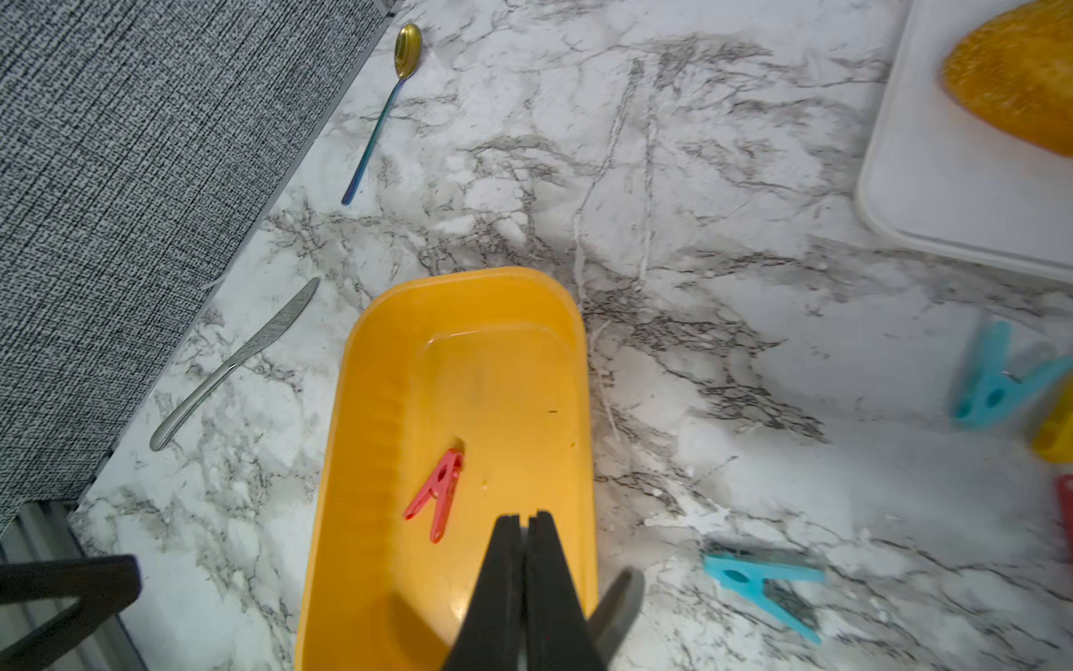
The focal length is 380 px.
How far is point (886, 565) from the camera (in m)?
0.192
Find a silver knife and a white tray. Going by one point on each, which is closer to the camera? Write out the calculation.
Silver knife: at (285, 317), depth ≈ 37.2 cm
White tray: at (963, 192), depth ≈ 22.9 cm
Compare the depths: 22.9 < 37.2
Closer: white tray
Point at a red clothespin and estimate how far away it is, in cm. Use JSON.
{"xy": [441, 483], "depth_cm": 25.8}
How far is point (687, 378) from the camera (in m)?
0.247
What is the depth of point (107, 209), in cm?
38.9
